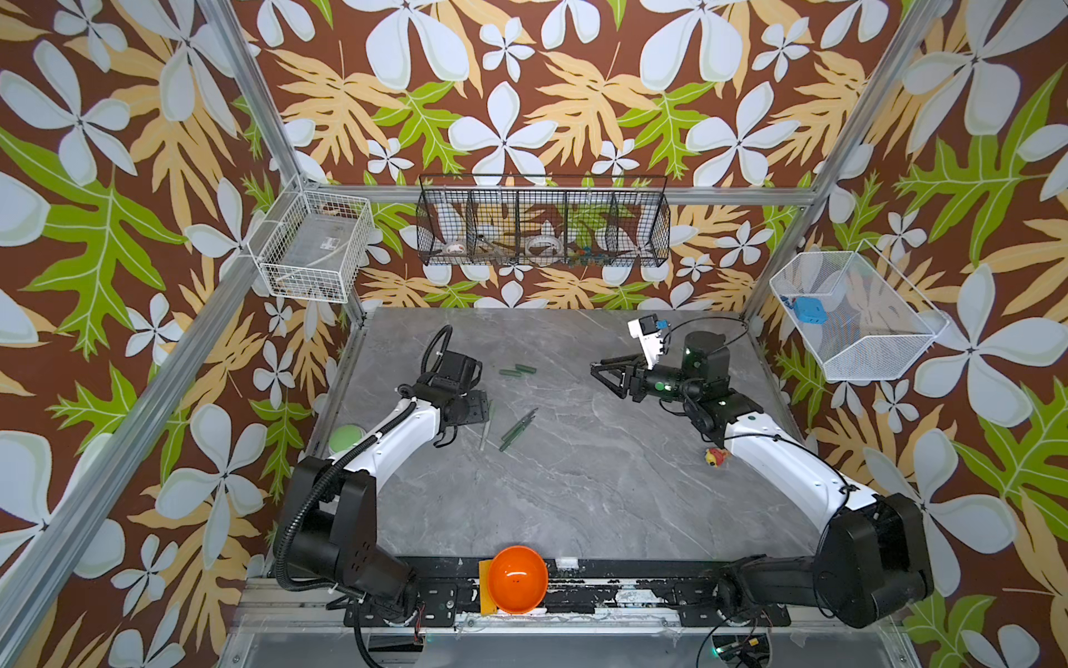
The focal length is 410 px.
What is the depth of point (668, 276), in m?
1.156
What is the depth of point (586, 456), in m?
0.949
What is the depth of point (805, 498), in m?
0.482
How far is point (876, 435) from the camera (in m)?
0.789
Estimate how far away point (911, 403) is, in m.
0.712
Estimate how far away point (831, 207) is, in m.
0.933
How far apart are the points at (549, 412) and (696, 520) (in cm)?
40.2
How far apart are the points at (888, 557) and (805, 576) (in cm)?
9.7
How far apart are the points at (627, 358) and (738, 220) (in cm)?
54.5
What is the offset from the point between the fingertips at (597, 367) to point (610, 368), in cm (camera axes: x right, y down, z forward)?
1.5, 0.1, -5.3
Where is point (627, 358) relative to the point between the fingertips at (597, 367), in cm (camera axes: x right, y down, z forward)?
5.7, -1.7, -0.3
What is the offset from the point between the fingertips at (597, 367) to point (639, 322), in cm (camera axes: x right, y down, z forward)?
6.2, -7.9, -6.9
